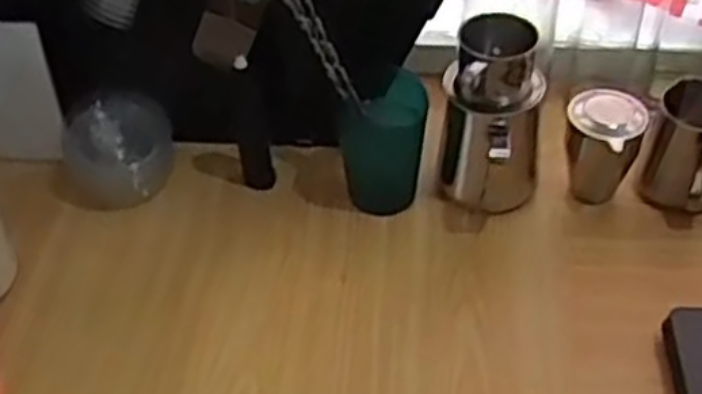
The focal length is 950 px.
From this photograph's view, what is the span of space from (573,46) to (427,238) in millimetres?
256

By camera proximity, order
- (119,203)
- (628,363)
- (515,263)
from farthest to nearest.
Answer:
(119,203)
(515,263)
(628,363)

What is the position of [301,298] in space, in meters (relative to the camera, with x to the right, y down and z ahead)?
(-0.040, 0.082, 0.758)

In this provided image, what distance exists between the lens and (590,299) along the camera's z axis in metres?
0.74

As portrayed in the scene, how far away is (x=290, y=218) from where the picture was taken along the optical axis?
826mm

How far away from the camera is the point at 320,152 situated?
0.87 m

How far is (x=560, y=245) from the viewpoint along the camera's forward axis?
2.587 feet

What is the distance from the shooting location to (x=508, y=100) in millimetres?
751

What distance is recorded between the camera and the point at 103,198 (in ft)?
2.79

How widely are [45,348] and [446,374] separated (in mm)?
307

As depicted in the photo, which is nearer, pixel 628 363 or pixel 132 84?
pixel 628 363

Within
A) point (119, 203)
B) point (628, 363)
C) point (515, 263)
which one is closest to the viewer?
point (628, 363)

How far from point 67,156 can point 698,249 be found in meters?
0.56

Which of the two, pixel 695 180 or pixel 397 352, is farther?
pixel 695 180

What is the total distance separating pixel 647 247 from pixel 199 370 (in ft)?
1.24

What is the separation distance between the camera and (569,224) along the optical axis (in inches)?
31.73

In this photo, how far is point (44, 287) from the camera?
30.12 inches

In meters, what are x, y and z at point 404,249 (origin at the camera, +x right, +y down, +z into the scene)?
(0.045, 0.044, 0.788)

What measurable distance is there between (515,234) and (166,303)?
29.7 centimetres

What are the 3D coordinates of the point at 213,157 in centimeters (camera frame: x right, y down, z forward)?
(-12.8, -3.6, 88.0)

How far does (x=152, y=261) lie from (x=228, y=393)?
15.1 cm

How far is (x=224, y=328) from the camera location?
74.5cm

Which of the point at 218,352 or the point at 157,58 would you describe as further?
the point at 157,58
